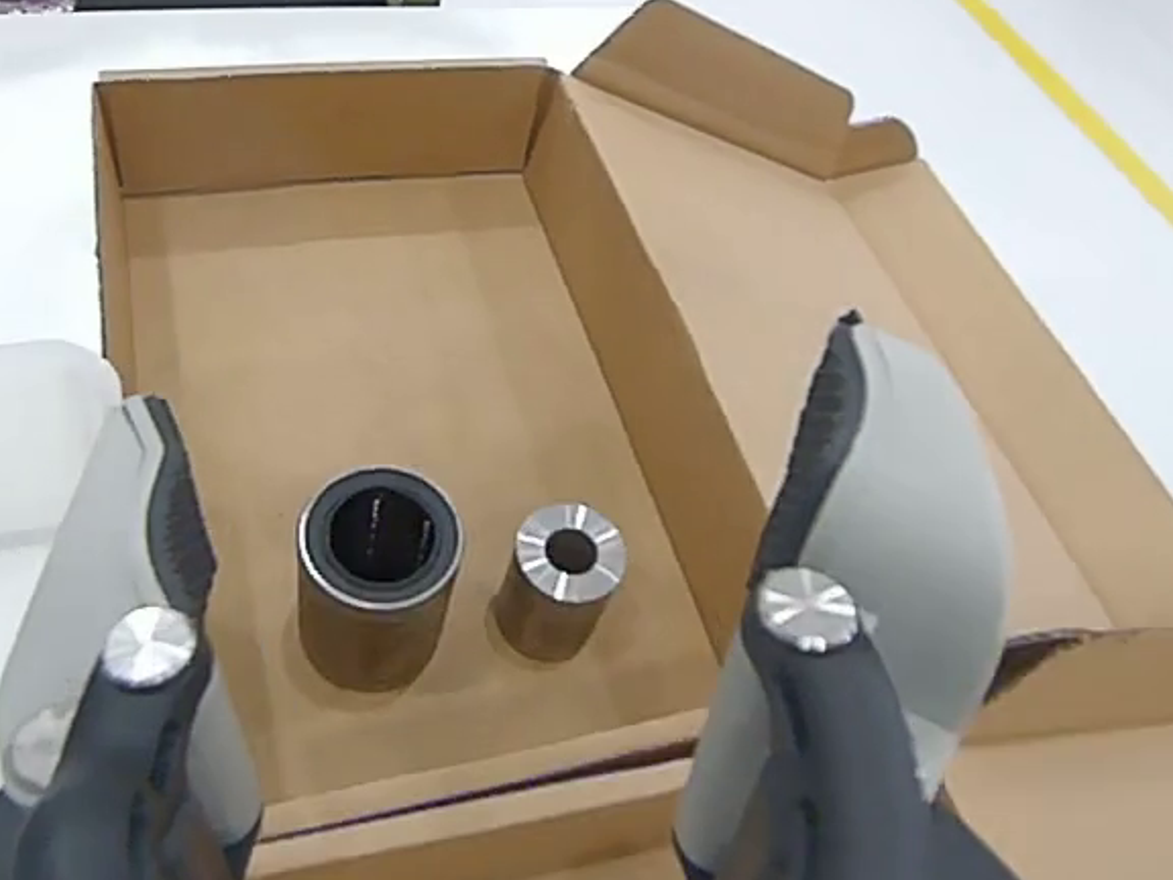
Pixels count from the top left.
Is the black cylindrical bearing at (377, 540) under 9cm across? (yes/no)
Yes.
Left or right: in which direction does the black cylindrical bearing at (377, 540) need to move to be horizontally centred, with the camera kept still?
right
